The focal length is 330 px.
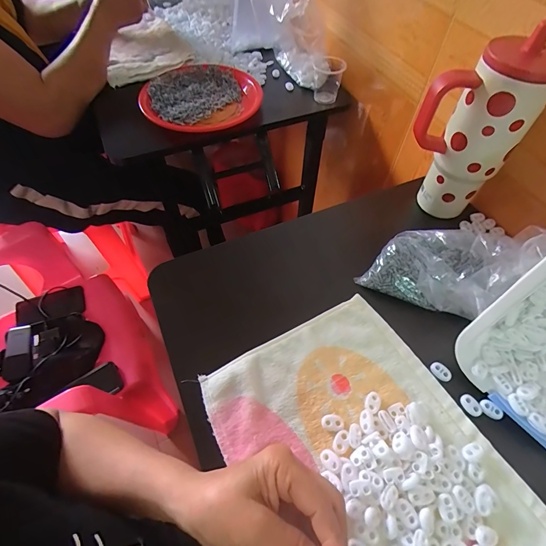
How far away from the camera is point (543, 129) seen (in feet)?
1.343

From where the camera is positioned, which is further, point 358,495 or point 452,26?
point 452,26

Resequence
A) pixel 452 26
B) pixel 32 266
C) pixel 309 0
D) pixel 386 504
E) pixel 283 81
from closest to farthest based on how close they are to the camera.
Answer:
pixel 386 504
pixel 452 26
pixel 309 0
pixel 283 81
pixel 32 266

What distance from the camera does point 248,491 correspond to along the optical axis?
231mm

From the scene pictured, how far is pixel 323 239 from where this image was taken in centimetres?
49.3

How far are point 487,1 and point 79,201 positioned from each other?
92.4 cm

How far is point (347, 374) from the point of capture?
36.7cm

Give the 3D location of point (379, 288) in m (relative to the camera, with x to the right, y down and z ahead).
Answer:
(0.135, 0.020, 0.425)

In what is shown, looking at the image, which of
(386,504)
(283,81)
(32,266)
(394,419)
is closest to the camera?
(386,504)

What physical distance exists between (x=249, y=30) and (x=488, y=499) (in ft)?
3.068

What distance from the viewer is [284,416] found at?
342mm

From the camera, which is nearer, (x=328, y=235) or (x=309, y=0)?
(x=328, y=235)

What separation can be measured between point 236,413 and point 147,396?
1.961 ft

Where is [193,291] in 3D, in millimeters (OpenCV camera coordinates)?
(-111, 27, 467)

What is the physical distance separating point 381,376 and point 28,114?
861 mm

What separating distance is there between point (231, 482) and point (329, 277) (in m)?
0.346

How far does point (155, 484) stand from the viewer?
266 mm

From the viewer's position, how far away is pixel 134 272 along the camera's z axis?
1.184 m

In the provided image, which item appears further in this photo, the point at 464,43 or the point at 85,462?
the point at 464,43

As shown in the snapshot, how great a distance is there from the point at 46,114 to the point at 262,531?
0.863 m

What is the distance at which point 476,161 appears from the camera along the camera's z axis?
1.359 feet

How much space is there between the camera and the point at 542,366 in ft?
1.161

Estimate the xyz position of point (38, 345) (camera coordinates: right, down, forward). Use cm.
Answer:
(-58.8, 18.3, 83.3)
